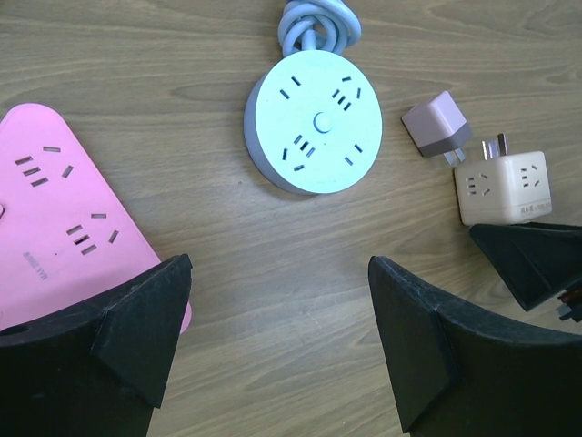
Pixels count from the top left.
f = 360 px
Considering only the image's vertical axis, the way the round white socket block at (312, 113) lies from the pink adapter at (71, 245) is up.
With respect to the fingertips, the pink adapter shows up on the left side of the frame.
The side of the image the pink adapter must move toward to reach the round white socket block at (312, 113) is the right.
